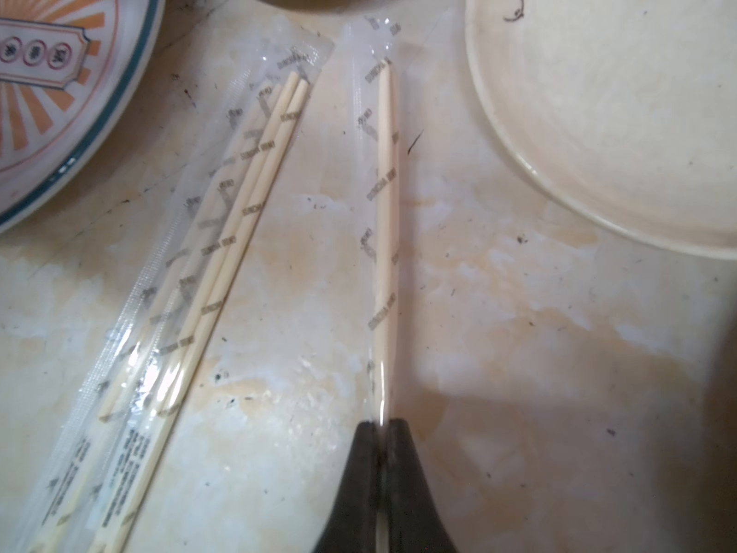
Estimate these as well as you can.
Need depth of pixel (34, 520) from the camera.
(A) 0.033 m
(B) 0.064 m
(C) 0.236 m
(D) 0.123 m
D
Need depth of pixel (445, 242) from the camera.
(A) 0.461 m
(B) 0.057 m
(C) 0.115 m
(D) 0.230 m
C
Need depth of pixel (450, 98) from the camera.
(A) 0.119 m
(B) 0.230 m
A
Need depth of pixel (667, 532) from the camera.
(A) 0.029 m
(B) 0.092 m
(C) 0.051 m
B
Need depth of pixel (426, 352) from the camera.
(A) 0.309 m
(B) 0.157 m
(C) 0.220 m
(D) 0.111 m
D
Need depth of pixel (79, 190) from the camera.
(A) 0.291 m
(B) 0.140 m
B
What depth does the camera see pixel (627, 229) at?
(A) 0.135 m
(B) 0.088 m
(C) 0.208 m
B
distance from pixel (667, 532) to pixel (426, 352)?
(A) 0.124 m
(B) 0.087 m
B
